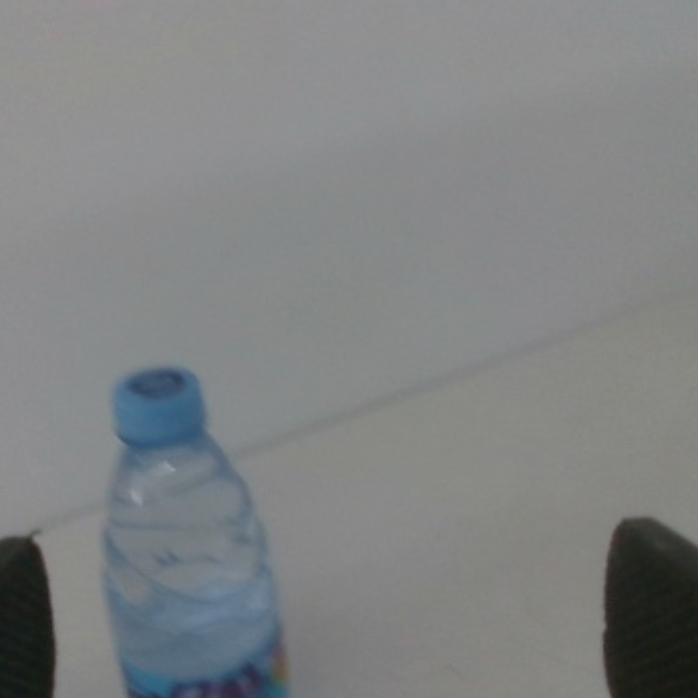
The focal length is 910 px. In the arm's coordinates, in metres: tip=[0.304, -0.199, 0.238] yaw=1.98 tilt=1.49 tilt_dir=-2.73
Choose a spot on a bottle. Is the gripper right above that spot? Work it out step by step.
Bottle: at (192, 602)
Going straight down, the gripper lands: below the picture
Error right in the picture ≈ -0.049 m
Error up in the picture ≈ 0.165 m
Picture right, in the arm's axes = (cos(yaw), sin(yaw)) = (cos(1.98), sin(1.98)) = (-0.398, 0.917)
Picture up, in the arm's axes = (-sin(yaw), cos(yaw)) = (-0.917, -0.398)
Move = error right × picture right + error up × picture up = -0.049 × (-0.398, 0.917) + 0.165 × (-0.917, -0.398) = (-0.132, -0.111) m
Target = tip + move = (0.304, -0.199) + (-0.132, -0.111) = (0.172, -0.310) m
Length of the move = √((-0.132)² + (-0.111)²) = 0.172 m
Lined up (within 0.02 m)? 0.172 ≥ 0.02, so no
